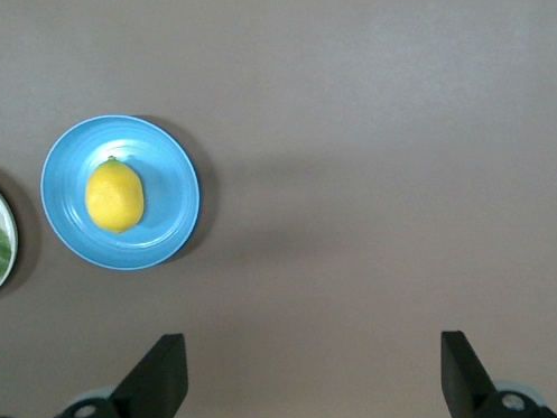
1. The lemon: how wide (mm)? Reply in plain English.
The lemon has a width of 76 mm.
2. distance camera the lemon
Give it in mm. Reply in plain English.
Looking through the camera, the lemon is about 504 mm away.
